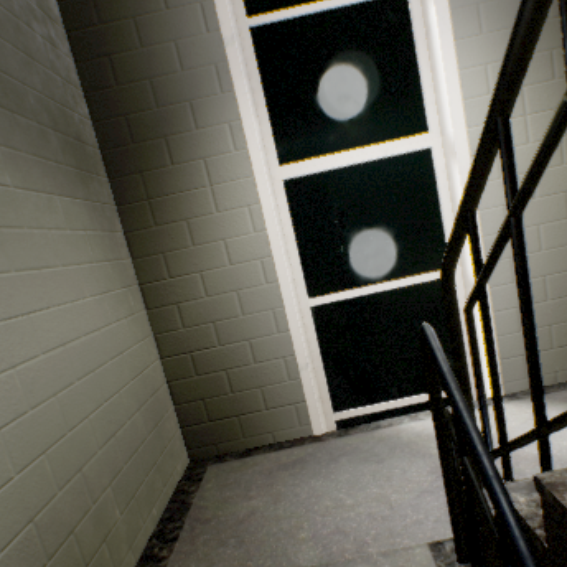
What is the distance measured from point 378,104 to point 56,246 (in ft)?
7.11

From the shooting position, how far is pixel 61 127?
2.97 metres

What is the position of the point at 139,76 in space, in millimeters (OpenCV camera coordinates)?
(-843, -1196, 3422)

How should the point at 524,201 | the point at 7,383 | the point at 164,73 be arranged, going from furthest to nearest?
the point at 164,73 > the point at 7,383 > the point at 524,201

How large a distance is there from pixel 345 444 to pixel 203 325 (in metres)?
1.21

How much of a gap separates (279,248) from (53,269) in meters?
1.42

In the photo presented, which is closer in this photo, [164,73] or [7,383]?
[7,383]

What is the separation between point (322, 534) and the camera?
2269mm

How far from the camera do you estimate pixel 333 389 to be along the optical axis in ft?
12.2

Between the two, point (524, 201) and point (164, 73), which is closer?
point (524, 201)

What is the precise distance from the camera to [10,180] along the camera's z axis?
7.52 feet

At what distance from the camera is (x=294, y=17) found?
139 inches

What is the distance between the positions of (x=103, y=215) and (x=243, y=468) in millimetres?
1740

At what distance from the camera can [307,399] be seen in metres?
3.50

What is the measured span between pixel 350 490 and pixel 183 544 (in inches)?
34.6

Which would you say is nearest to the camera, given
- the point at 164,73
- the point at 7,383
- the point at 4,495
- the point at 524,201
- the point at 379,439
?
the point at 524,201

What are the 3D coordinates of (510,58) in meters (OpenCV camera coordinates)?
(0.41, -0.39, 0.99)

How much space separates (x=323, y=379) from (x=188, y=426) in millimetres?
990

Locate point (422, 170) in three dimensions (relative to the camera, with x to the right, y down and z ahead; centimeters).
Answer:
(93, -72, 357)

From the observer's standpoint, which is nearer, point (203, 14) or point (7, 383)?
point (7, 383)

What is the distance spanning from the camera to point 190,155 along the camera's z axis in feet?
11.3

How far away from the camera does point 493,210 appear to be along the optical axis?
338 centimetres

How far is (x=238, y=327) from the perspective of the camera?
3510 mm
